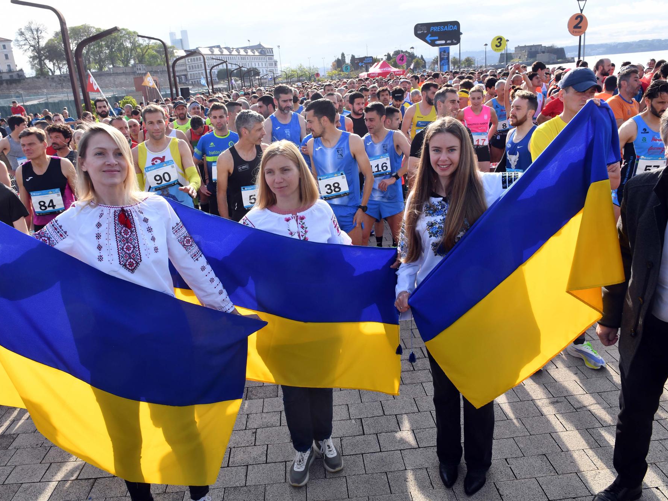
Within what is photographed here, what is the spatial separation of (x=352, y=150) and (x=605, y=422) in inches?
132

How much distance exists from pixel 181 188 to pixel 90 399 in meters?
2.76

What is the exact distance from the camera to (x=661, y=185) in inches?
93.9

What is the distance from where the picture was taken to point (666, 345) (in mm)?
2504

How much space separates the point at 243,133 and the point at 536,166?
3.22 metres

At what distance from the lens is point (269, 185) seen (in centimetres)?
311

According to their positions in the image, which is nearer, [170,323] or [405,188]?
[170,323]

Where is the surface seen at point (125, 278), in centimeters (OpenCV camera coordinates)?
(-104, 14, 251)

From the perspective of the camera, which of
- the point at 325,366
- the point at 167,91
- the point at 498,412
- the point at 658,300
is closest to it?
the point at 658,300

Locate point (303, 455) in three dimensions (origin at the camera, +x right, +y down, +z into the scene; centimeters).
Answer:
(-19, 128, 319)

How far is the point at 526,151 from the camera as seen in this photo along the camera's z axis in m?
5.21

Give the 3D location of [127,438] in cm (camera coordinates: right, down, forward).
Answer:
(-106, 96, 259)

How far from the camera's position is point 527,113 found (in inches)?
214

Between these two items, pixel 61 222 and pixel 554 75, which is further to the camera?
pixel 554 75

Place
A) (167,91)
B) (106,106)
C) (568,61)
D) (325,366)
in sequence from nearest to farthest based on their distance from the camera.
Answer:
(325,366) < (106,106) < (568,61) < (167,91)

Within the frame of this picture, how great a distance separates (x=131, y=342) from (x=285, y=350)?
0.94 metres

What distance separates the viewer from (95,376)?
8.34ft

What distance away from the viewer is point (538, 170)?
282cm

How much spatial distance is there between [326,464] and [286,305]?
42.0 inches

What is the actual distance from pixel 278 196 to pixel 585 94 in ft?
8.84

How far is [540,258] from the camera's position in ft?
9.58

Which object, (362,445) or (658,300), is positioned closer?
(658,300)

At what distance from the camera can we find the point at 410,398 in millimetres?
3955
